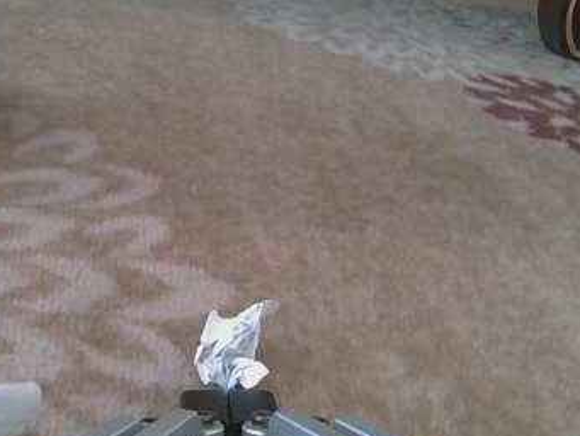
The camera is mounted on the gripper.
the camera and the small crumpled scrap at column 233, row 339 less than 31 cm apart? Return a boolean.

true

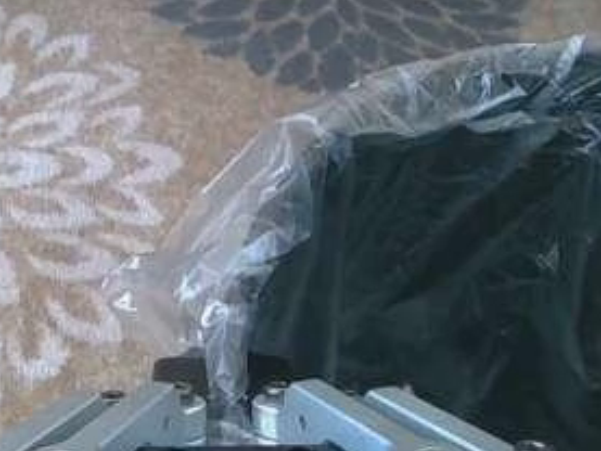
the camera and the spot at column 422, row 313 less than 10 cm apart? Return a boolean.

false

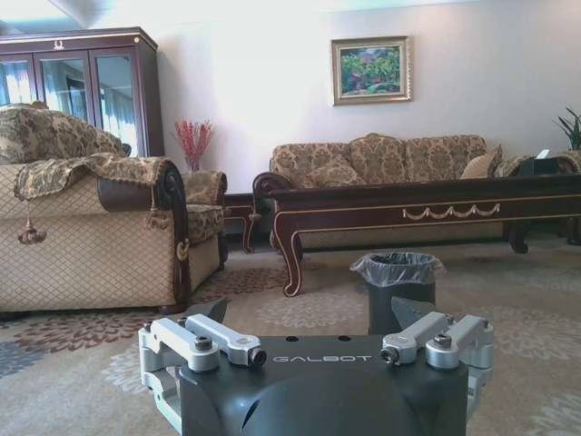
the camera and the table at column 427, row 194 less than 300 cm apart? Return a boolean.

true

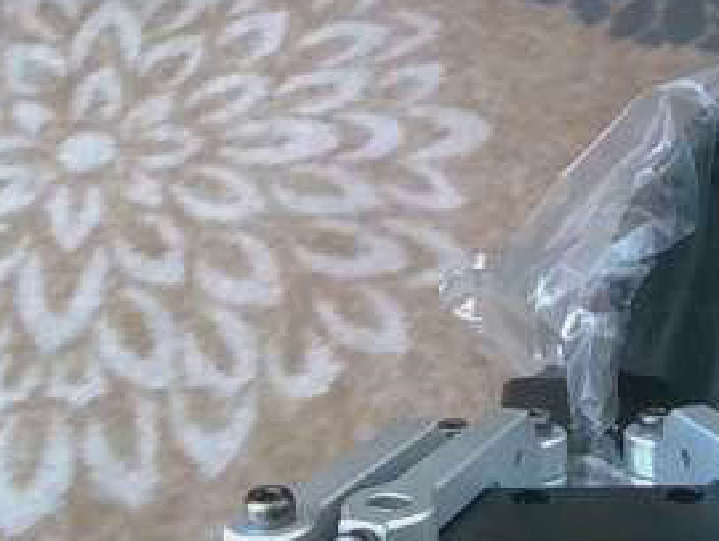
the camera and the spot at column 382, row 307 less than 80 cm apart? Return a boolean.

true

